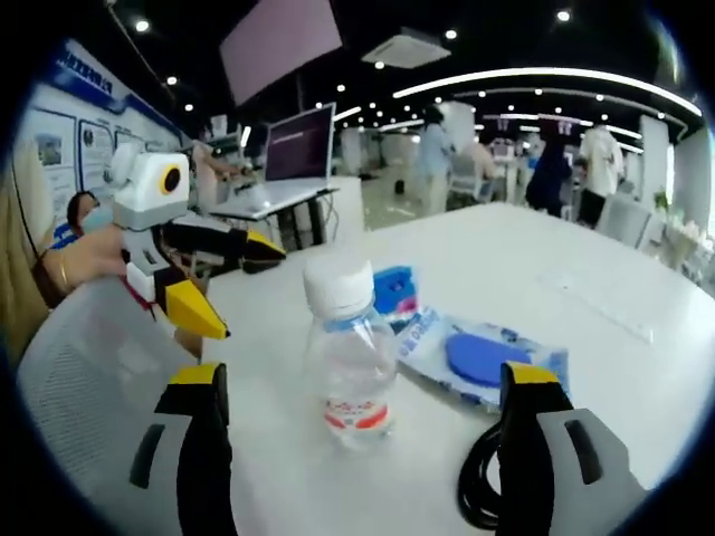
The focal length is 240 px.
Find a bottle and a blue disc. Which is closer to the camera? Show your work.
Bottle: pixel (351, 354), depth ~ 11.0 cm
Blue disc: pixel (475, 357), depth ~ 23.0 cm
Comparison: 11.0 < 23.0
Closer to the camera: bottle
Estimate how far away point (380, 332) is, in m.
0.116
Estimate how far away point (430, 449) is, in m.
0.156
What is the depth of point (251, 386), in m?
0.231
